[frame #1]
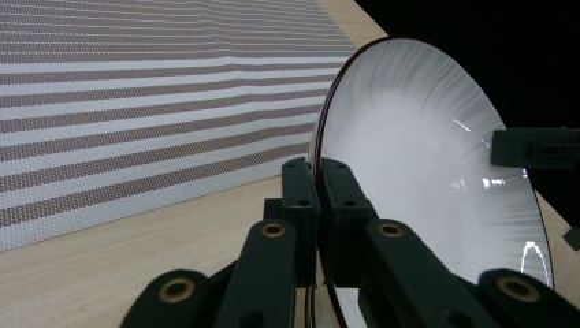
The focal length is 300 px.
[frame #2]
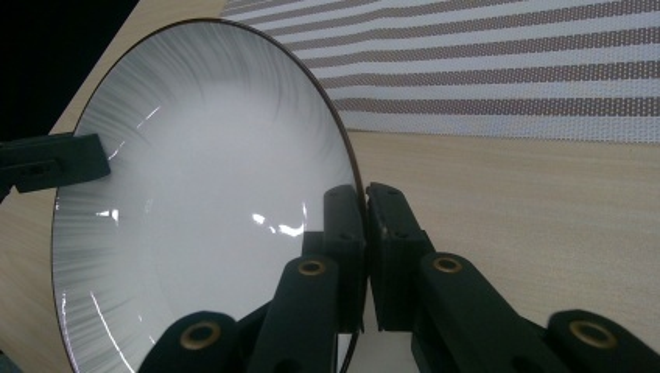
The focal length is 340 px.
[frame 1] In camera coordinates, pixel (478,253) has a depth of 19.1 cm.
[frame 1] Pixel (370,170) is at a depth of 17.2 cm.
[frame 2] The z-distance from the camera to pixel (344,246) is 7.6 cm.
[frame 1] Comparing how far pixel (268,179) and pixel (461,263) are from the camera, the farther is pixel (268,179).
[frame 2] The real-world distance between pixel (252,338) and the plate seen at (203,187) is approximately 13.4 cm.
